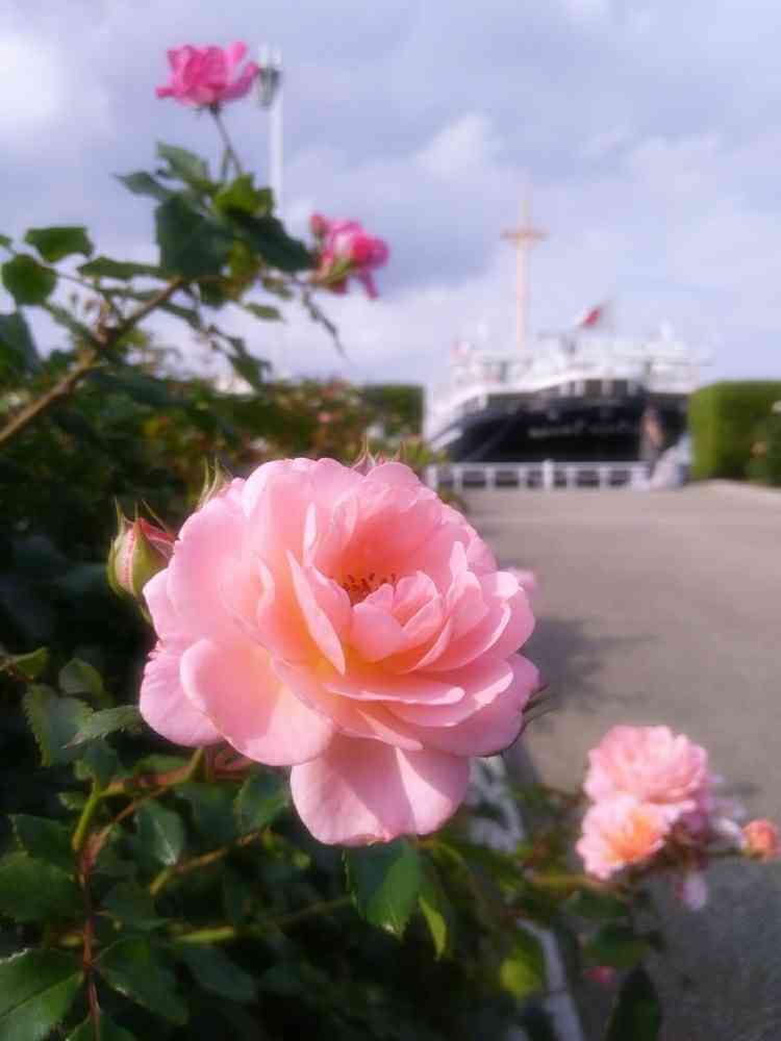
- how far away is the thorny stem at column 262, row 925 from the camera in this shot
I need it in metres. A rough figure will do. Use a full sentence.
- Measured from the camera, the thorny stem at column 262, row 925 is 0.39 m away.
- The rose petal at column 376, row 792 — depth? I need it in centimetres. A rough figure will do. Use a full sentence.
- From the viewpoint of this photo, the rose petal at column 376, row 792 is 36 cm away.
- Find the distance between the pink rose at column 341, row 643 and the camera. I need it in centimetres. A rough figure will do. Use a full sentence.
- The camera is separated from the pink rose at column 341, row 643 by 36 cm.
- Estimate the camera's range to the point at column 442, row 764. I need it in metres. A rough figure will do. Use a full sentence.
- In camera coordinates, the point at column 442, row 764 has a depth of 0.36 m.
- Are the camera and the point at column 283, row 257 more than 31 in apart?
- nope
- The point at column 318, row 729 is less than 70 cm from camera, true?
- yep
